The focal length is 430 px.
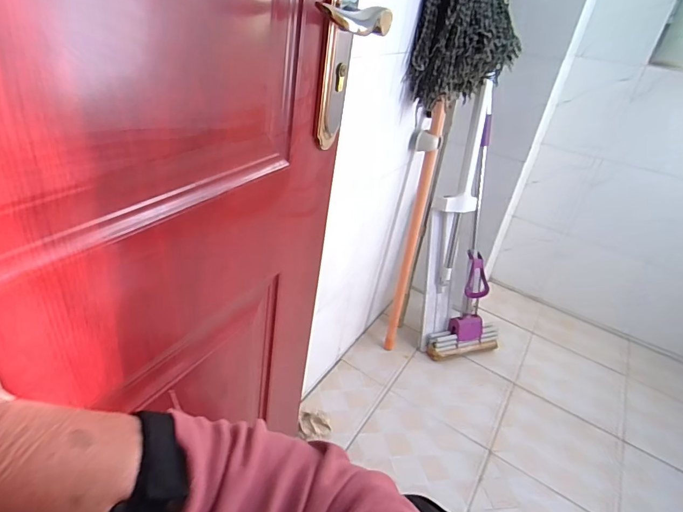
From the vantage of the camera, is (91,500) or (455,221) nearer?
(91,500)

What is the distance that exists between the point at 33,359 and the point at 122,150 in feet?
0.479

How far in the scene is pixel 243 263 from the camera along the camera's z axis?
0.429 meters

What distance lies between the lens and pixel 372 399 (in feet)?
4.077

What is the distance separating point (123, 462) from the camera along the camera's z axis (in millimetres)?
221

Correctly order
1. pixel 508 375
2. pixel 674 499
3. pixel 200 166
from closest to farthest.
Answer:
pixel 200 166 → pixel 674 499 → pixel 508 375

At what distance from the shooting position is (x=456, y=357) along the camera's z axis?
1436 mm

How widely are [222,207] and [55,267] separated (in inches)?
5.81

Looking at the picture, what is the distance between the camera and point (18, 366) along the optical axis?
252 millimetres

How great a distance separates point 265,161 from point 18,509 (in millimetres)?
309

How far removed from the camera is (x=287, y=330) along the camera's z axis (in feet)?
1.973

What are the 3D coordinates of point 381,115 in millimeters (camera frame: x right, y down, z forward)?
(94, -343, 1042)

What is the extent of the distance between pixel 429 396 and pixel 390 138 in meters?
0.734

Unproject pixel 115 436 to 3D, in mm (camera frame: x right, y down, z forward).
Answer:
(-123, 98, 228)

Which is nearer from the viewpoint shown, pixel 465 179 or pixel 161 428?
pixel 161 428

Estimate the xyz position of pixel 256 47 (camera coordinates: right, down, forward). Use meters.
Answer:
(-0.069, -0.169, 0.332)

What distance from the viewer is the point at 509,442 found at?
1.214m

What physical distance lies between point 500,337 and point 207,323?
1280 millimetres

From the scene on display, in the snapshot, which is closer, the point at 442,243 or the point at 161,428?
the point at 161,428

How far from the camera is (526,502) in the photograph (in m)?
1.075

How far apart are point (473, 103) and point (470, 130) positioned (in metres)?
0.076

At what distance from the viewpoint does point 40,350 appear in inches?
10.33

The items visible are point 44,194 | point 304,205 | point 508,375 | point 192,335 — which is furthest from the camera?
point 508,375
